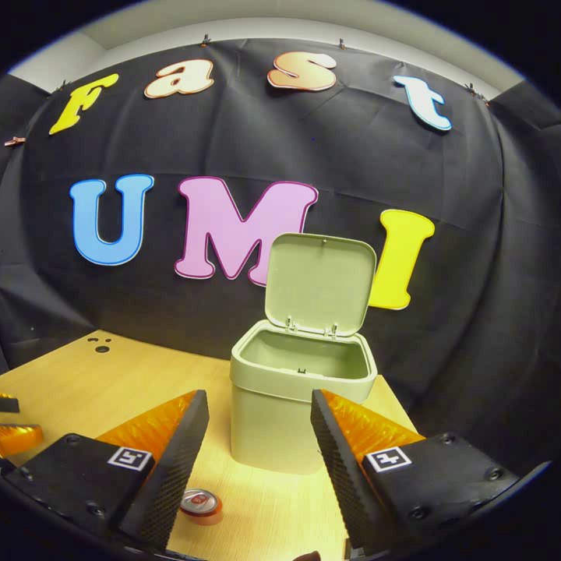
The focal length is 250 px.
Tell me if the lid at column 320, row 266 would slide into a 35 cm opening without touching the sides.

Yes

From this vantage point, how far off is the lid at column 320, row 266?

44.5 cm

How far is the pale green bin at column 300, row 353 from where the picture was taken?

50.2 cm

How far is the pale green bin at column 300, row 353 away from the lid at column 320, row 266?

21.0 cm

